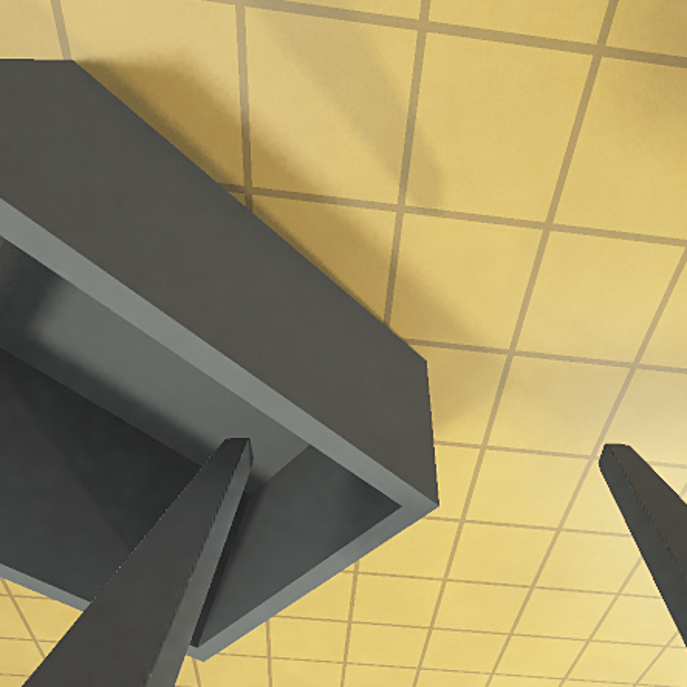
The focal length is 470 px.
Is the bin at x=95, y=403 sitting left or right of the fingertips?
left
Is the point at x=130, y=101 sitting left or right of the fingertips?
left
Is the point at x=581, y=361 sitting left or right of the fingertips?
right
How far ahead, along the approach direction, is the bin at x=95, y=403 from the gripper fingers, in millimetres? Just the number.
44
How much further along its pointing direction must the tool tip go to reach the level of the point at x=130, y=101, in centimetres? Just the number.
4.6
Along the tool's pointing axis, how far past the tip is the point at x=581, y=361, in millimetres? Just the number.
46
